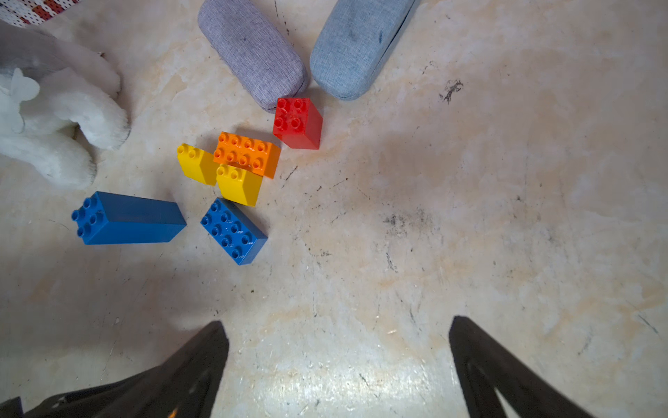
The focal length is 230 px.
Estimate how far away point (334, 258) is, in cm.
22.6
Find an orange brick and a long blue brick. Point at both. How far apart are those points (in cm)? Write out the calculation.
Orange brick: pixel (247, 154), depth ≈ 24.2 cm
Long blue brick: pixel (127, 218), depth ≈ 21.5 cm
Difference in the image plane ≈ 11.8 cm
Depth difference = 24.2 - 21.5 = 2.7 cm
Straight-line distance = √(difference in the image plane² + depth difference²) = √(11.8² + 2.7²) = 12.1 cm
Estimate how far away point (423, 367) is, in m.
0.197
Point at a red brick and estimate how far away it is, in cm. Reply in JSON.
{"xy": [297, 123], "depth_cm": 20.8}
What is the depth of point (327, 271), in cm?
22.6
